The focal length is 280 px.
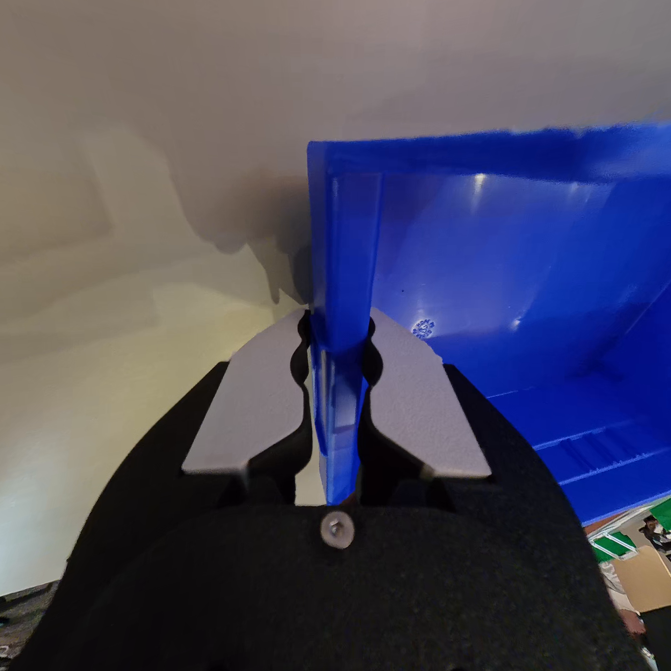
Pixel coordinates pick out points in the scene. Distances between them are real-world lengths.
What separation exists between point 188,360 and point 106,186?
8.5 centimetres

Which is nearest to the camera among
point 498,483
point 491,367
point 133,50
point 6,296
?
point 498,483

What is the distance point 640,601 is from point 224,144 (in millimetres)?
2674

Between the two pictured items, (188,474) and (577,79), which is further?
(577,79)

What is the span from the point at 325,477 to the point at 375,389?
0.108 m

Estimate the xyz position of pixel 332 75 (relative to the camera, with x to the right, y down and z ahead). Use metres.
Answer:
(-0.001, -0.089, 0.097)

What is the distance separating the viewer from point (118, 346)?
0.137 meters

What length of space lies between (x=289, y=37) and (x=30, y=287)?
0.433ft

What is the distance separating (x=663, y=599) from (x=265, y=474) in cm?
251.1

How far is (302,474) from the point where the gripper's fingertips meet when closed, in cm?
18.5

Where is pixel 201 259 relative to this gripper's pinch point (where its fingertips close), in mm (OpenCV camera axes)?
(-59, -23, -21)

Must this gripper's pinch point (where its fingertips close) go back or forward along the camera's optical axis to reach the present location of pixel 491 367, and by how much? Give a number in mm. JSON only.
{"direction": "forward", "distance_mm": 81}

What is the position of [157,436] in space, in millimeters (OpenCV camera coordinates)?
(-44, 25, 69)

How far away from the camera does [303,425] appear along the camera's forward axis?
0.071 meters

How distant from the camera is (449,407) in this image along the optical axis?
0.078 meters

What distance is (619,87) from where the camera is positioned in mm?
123

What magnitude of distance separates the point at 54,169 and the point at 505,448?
159 millimetres

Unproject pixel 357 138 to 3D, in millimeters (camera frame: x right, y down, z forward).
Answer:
(9, -77, 110)

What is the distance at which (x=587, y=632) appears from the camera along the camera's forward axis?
40 millimetres

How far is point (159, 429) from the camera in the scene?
7.0 cm

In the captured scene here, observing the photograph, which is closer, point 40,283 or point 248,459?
point 248,459

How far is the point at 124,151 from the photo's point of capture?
0.311ft

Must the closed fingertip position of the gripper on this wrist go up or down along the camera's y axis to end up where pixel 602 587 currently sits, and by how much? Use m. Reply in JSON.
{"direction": "down", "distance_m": 0.052}

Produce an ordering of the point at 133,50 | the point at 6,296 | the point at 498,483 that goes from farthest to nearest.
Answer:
the point at 6,296 → the point at 133,50 → the point at 498,483

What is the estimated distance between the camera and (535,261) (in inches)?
6.85

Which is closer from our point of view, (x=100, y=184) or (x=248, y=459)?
(x=248, y=459)

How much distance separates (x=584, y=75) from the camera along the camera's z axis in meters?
0.116
